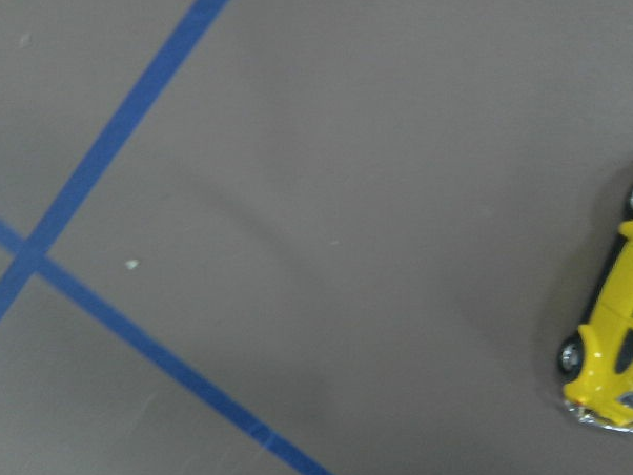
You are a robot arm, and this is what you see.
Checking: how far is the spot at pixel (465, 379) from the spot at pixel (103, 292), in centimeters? 16.5 centimeters
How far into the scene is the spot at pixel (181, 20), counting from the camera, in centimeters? 18.7 centimeters
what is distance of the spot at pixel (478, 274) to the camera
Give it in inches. 8.1 inches
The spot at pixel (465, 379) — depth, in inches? 8.5 inches
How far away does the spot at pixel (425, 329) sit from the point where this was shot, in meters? 0.212 meters
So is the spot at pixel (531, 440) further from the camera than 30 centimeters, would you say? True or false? false
